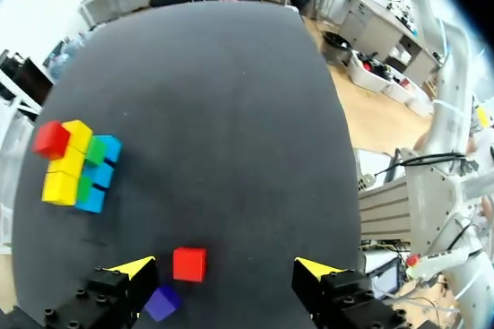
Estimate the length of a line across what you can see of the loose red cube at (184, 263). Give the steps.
Actual span ≈ 3.4 cm
Endpoints: (172, 263), (206, 265)
Span in the image = sqrt((206 - 172)^2 + (265 - 263)^2) = 34 px
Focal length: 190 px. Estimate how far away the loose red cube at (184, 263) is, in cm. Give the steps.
Distance = focal length * actual span / span in the image = 190 * 3.4 / 34 = 19.0 cm
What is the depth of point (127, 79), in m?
0.276
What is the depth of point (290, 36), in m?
0.303
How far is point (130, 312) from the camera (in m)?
0.067
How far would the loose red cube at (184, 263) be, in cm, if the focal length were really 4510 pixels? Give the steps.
Distance = focal length * actual span / span in the image = 4510 * 3.4 / 34 = 451.0 cm
